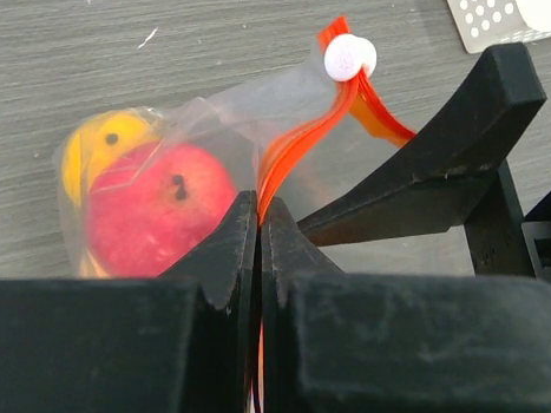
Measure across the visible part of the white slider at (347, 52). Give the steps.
True size ≈ 1.4 cm
Edge pixels: (343, 33), (354, 75)
Size in the image = √((354 − 343)² + (75 − 33)²) = 43 px
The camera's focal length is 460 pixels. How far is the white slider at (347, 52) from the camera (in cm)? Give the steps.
Depth = focal length × true size / size in the image = 460 × 1.4 / 43 = 15.0 cm
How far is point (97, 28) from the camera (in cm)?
37.1
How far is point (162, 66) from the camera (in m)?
0.377
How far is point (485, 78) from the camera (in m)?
0.128
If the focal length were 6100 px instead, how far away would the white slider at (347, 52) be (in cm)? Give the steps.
Depth = focal length × true size / size in the image = 6100 × 1.4 / 43 = 198.6 cm
